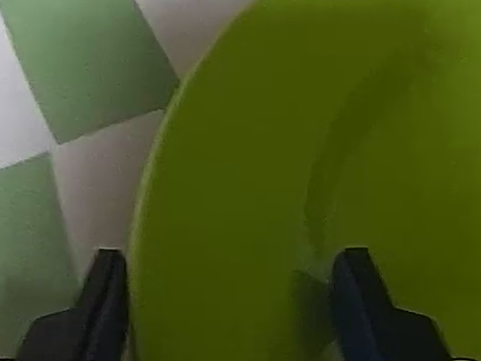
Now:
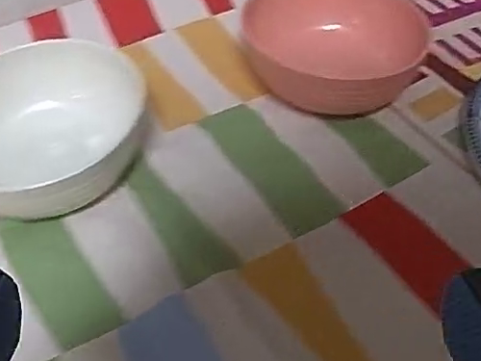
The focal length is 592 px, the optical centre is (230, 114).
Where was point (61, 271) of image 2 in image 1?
[76, 4]
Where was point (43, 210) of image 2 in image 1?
out of view
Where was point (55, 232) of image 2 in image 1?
out of view
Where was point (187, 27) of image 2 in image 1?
out of view
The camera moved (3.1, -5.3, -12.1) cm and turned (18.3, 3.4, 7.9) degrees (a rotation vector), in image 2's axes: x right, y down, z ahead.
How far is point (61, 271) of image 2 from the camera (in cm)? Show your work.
Same point in image 1: (76, 4)
Lens distortion: too large to triangulate
Depth ≈ 28.8 cm
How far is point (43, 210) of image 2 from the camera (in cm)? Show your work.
Same point in image 1: out of view, so can't triangulate
Depth ≈ 28.9 cm
